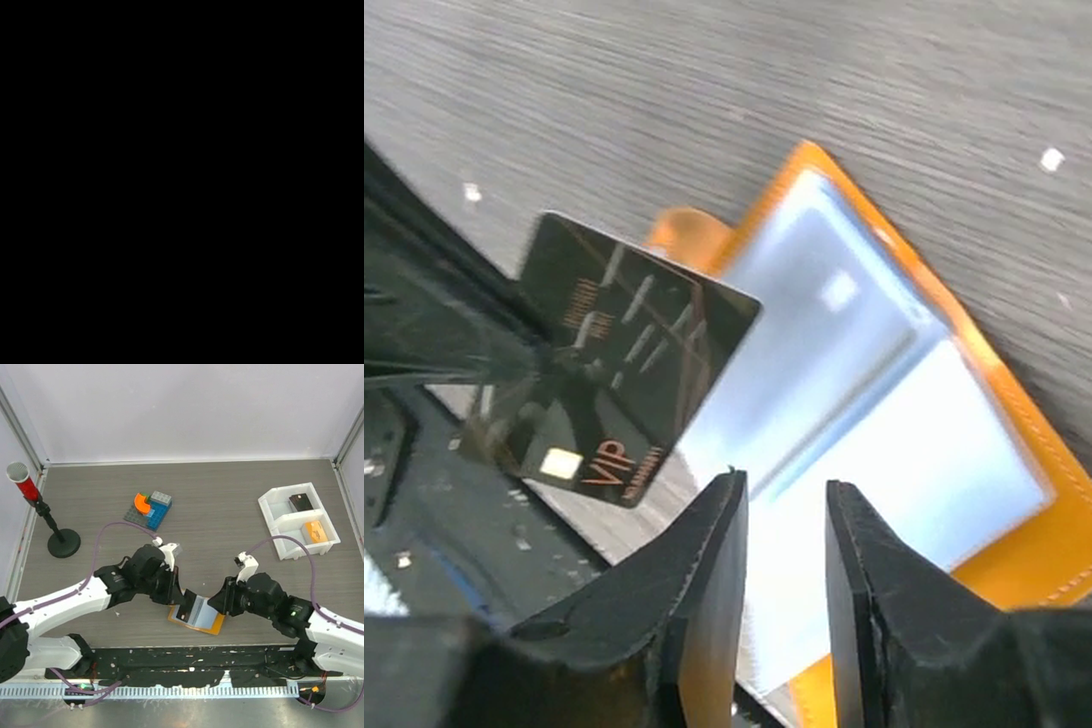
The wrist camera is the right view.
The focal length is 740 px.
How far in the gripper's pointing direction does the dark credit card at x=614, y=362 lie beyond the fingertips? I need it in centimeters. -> 4.1 cm
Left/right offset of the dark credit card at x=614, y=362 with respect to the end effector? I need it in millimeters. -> 41 mm to the left
